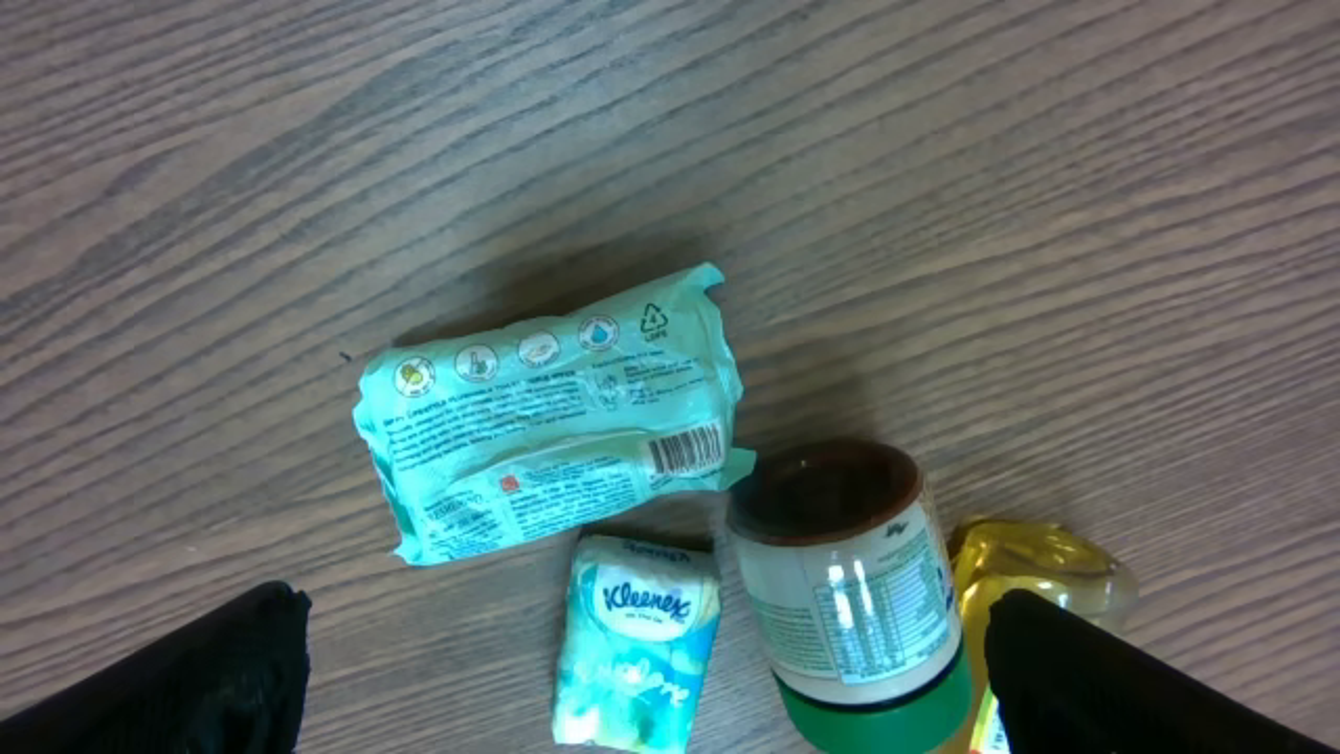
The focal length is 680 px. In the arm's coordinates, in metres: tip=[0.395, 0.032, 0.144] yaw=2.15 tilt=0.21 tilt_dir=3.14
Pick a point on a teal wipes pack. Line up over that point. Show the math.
Teal wipes pack: at (643, 597)
Spot straight below the gripper: (620, 383)
Gap right in the image ≈ 0.007 m
Gap up in the image ≈ -0.074 m
Image right, in the arm's axes = (cos(yaw), sin(yaw)) = (cos(2.15), sin(2.15)) = (-0.547, 0.837)
Image up, in the arm's axes = (-sin(yaw), cos(yaw)) = (-0.837, -0.547)
Move = gap right · image right + gap up · image up = 0.007 · (-0.547, 0.837) + (-0.074) · (-0.837, -0.547) = (0.058, 0.046) m
New position = tip + move = (0.395, 0.032) + (0.058, 0.046) = (0.453, 0.078) m
Distance to move = √(0.058² + 0.046²) = 0.074 m
Lined up already (within 0.02 m)? 0.074 ≥ 0.02, so no
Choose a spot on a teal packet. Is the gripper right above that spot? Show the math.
Teal packet: at (547, 419)
Spot straight below the gripper: (620, 383)
Gap right in the image ≈ -0.024 m
Gap up in the image ≈ -0.011 m
Image right, in the arm's axes = (cos(yaw), sin(yaw)) = (cos(2.15), sin(2.15)) = (-0.547, 0.837)
Image up, in the arm's axes = (-sin(yaw), cos(yaw)) = (-0.837, -0.547)
Move = gap right · image right + gap up · image up = -0.024 · (-0.547, 0.837) + (-0.011) · (-0.837, -0.547) = (0.022, -0.014) m
New position = tip + move = (0.395, 0.032) + (0.022, -0.014) = (0.417, 0.018) m
Distance to move = √(0.022² + (-0.014)²) = 0.026 m
Lined up (within 0.02 m)? 0.026 ≥ 0.02, so no
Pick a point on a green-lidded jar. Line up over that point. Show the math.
Green-lidded jar: at (834, 530)
Spot straight below the gripper: (620, 383)
Gap right in the image ≈ 0.059 m
Gap up in the image ≈ -0.035 m
Image right, in the arm's axes = (cos(yaw), sin(yaw)) = (cos(2.15), sin(2.15)) = (-0.547, 0.837)
Image up, in the arm's axes = (-sin(yaw), cos(yaw)) = (-0.837, -0.547)
Move = gap right · image right + gap up · image up = 0.059 · (-0.547, 0.837) + (-0.035) · (-0.837, -0.547) = (-0.003, 0.069) m
New position = tip + move = (0.395, 0.032) + (-0.003, 0.069) = (0.392, 0.101) m
Distance to move = √((-0.003)² + 0.069²) = 0.069 m
Lined up already (within 0.02 m)? 0.069 ≥ 0.02, so no
